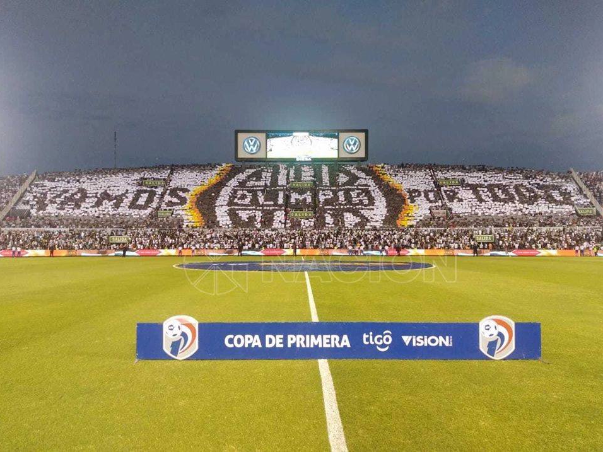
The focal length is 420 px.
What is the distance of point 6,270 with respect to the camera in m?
28.6

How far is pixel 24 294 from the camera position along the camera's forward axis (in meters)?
17.2

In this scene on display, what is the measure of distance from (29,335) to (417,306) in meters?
11.2

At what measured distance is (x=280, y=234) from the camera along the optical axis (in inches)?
2052

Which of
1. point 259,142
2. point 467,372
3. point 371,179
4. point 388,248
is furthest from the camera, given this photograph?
point 371,179

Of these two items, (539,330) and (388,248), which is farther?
(388,248)

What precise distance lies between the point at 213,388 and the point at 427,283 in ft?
50.4

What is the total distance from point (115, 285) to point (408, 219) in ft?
149

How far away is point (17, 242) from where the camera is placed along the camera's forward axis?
48.0 meters

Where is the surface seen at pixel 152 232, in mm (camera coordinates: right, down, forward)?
(-18731, 789, 53224)

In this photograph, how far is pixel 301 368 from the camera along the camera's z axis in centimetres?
810

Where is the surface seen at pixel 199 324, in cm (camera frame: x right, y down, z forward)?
(-196, 188, 811)

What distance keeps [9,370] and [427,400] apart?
755 cm

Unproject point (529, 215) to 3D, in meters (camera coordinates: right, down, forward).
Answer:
(30.81, -1.37, 57.32)

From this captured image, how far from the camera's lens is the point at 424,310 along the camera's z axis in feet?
43.9

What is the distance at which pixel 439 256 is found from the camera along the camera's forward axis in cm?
4368

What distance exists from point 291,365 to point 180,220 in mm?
53330

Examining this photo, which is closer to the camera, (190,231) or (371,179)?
(190,231)

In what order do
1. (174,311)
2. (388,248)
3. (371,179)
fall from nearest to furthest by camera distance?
(174,311)
(388,248)
(371,179)

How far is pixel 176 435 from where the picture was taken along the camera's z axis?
545 cm

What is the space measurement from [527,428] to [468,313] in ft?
25.4

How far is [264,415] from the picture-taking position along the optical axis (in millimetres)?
6015

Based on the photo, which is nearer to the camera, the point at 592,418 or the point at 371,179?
the point at 592,418
